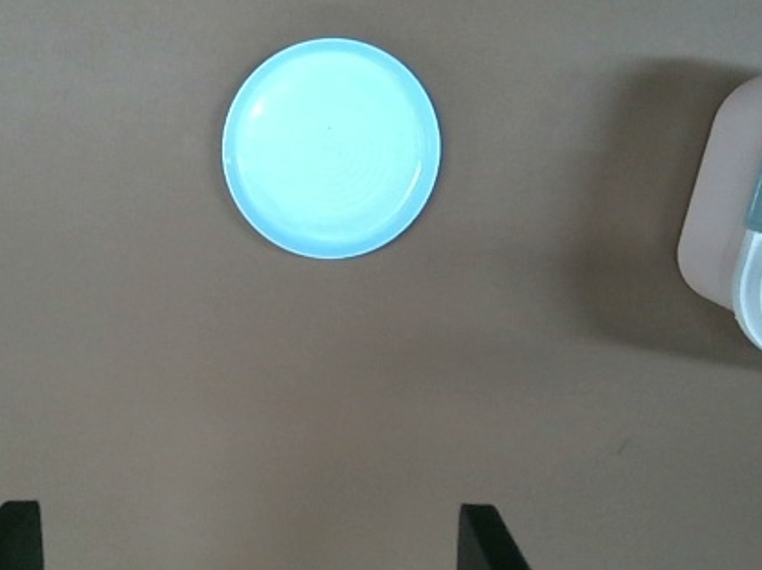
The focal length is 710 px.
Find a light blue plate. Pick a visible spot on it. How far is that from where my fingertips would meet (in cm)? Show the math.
Where the fingertips would meet: pixel (249, 544), depth ~ 16.4 cm
Light blue plate: pixel (330, 132), depth ~ 60.9 cm
Forward = object depth - fingertip depth = 60.9 - 16.4 = 44.5 cm
Right of the fingertips ~ 4.2 cm
Down from the fingertips ~ -18.7 cm
Total distance = sqrt(forward**2 + right**2 + down**2) = sqrt(44.5**2 + 4.2**2 + (-18.7)**2) = 48.5 cm
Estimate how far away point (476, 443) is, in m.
0.67
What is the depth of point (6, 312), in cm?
65.1
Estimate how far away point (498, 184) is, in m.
0.62
